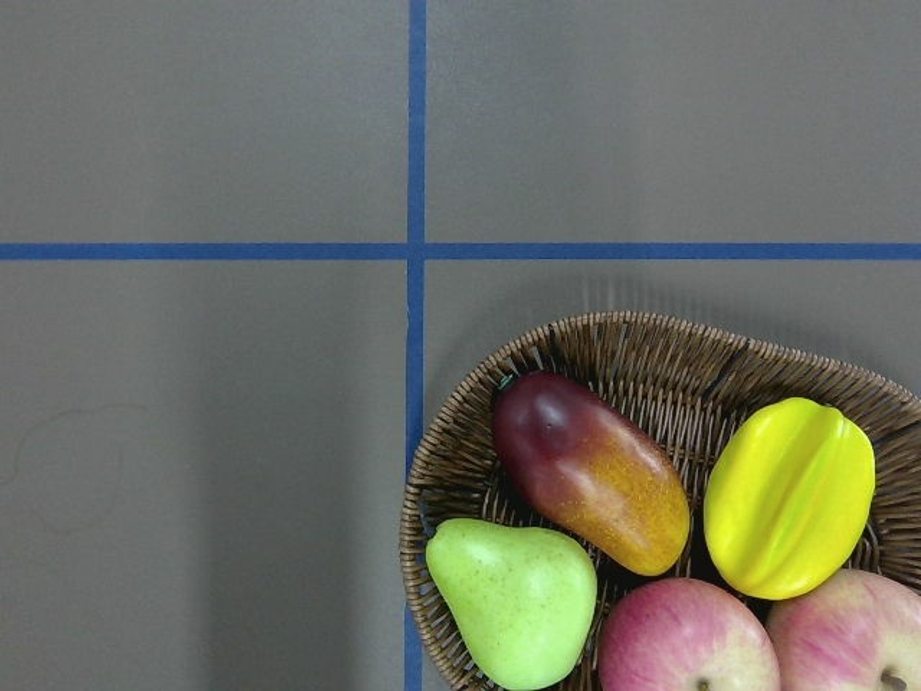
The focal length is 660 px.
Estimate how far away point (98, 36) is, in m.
0.395
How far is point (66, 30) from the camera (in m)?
0.395
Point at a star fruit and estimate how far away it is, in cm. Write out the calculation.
Position in the image: (787, 497)
Edges: (756, 597), (820, 404)
Size in pixels = √((820 - 756)² + (597 - 404)²) = 203 px
Real size ≈ 10.0 cm
Distance = focal length · real size / size in pixels = 660 · 10.0 / 203 = 32.5 cm
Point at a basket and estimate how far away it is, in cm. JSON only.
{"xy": [633, 353], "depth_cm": 36.2}
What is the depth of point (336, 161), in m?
0.393
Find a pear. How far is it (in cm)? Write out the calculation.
Position in the image: (514, 596)
Edges: (443, 598), (592, 618)
Size in pixels = √((592 - 443)² + (618 - 598)²) = 150 px
Real size ≈ 7.1 cm
Distance = focal length · real size / size in pixels = 660 · 7.1 / 150 = 31.2 cm
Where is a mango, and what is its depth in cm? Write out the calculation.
Position in the image: (590, 467)
Edges: (495, 398), (685, 545)
Size in pixels = √((685 - 495)² + (545 - 398)²) = 240 px
Real size ≈ 11.7 cm
Distance = focal length · real size / size in pixels = 660 · 11.7 / 240 = 32.2 cm
